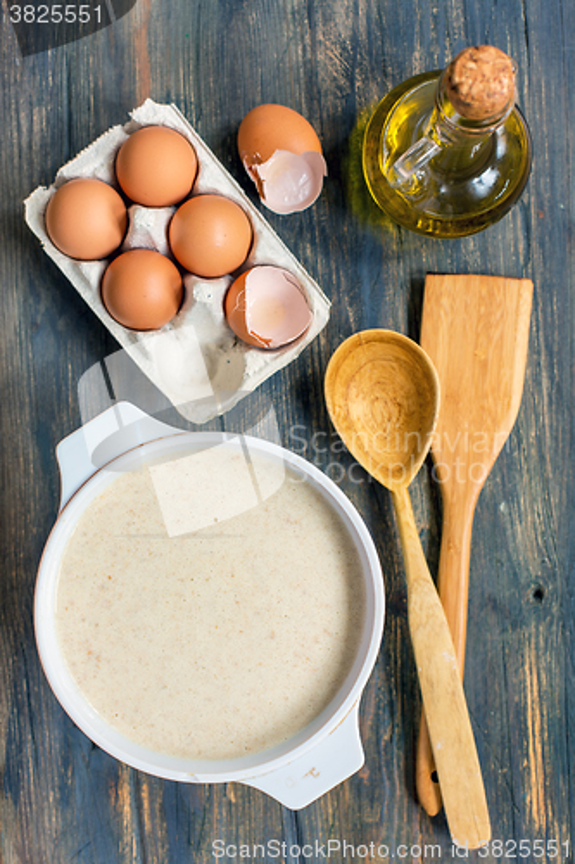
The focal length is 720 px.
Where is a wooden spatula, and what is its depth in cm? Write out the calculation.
Location: (468, 431)
Edge pixels: (432, 814), (484, 280)
Size in pixels = √((484 − 432)² + (814 − 280)²) = 537 px
Actual size ≈ 29.8 cm
Distance from the camera = focal length × actual size / size in pixels = 720 × 29.8 / 537 = 40.0 cm
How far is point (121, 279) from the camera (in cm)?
35.5
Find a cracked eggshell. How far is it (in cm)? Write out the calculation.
Location: (282, 158)
Edge pixels: (261, 106), (301, 209)
Size in pixels = √((301 − 261)² + (209 − 106)²) = 110 px
Actual size ≈ 5.8 cm
Distance from the camera = focal length × actual size / size in pixels = 720 × 5.8 / 110 = 38.0 cm
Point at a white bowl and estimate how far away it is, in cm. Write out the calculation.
Location: (259, 769)
Edge pixels: (80, 431), (325, 790)
Size in pixels = √((325 − 80)² + (790 − 431)²) = 435 px
Actual size ≈ 21.9 cm
Distance from the camera = focal length × actual size / size in pixels = 720 × 21.9 / 435 = 36.2 cm
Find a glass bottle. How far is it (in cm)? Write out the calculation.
Location: (449, 147)
Edge pixels: (408, 227), (499, 50)
Size in pixels = √((499 − 408)² + (227 − 50)²) = 199 px
Actual size ≈ 9.9 cm
Distance from the camera = focal length × actual size / size in pixels = 720 × 9.9 / 199 = 35.8 cm
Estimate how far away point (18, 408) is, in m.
0.405
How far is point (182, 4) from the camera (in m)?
0.405
